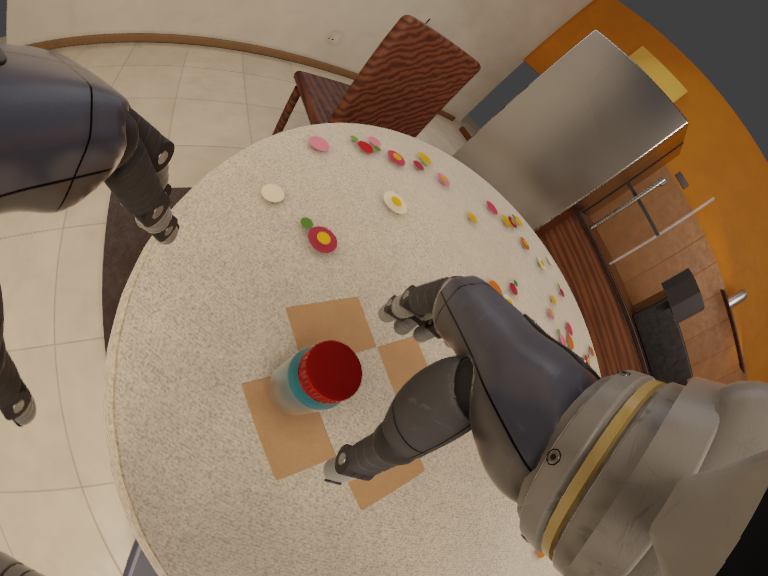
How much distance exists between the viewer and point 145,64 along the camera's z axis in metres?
1.207

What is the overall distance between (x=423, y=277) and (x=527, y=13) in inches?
154.30

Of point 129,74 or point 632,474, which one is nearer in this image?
point 632,474

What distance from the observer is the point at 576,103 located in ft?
4.766

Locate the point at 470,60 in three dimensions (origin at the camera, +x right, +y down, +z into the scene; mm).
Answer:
(334, -879, 878)

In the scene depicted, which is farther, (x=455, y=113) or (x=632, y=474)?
(x=455, y=113)

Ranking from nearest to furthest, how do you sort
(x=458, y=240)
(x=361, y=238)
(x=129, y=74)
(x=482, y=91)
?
(x=361, y=238)
(x=458, y=240)
(x=129, y=74)
(x=482, y=91)

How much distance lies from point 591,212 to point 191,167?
2818 mm

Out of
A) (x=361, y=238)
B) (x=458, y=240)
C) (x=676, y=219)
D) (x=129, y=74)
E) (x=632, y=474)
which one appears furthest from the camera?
(x=676, y=219)

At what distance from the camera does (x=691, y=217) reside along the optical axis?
1.791m

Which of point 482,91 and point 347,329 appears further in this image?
point 482,91

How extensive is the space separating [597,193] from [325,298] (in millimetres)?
2016

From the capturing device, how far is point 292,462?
1.030 ft

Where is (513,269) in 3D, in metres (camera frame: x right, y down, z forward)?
(0.417, -0.060, 0.893)

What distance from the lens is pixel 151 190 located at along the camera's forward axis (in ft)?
0.254

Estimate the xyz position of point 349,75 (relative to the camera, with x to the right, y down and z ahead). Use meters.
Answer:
(-0.368, -2.269, 2.594)

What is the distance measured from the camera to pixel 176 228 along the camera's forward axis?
125mm

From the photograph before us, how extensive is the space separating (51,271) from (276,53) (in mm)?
2562

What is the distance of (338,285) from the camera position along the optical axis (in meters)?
0.479

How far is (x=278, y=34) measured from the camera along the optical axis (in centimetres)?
186.6

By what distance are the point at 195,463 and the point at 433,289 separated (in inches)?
12.84

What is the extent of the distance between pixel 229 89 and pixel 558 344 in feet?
7.745

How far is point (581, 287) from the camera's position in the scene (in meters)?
1.887
